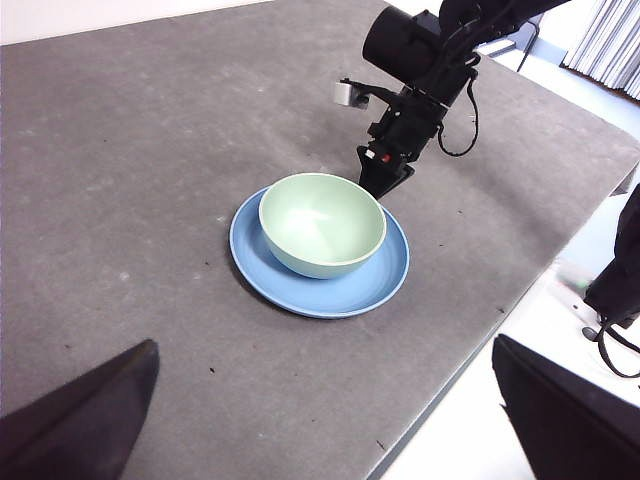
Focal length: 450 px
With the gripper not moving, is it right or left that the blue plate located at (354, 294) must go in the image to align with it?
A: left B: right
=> A
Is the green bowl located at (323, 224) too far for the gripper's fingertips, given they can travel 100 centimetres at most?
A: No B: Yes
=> A
